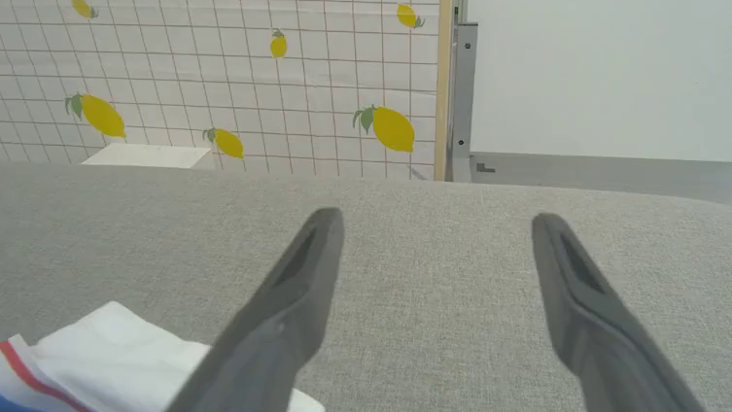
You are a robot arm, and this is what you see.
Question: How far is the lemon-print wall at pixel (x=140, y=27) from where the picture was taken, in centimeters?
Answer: Around 90.1 cm.

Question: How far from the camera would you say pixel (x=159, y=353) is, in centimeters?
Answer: Around 25.4 cm.

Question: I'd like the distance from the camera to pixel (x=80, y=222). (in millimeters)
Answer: Around 376 mm.

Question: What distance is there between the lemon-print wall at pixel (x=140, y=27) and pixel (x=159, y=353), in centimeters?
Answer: Around 82.1 cm.

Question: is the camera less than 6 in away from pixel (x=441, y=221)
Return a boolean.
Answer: False

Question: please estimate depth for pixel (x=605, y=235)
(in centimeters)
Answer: Around 32.9 cm.

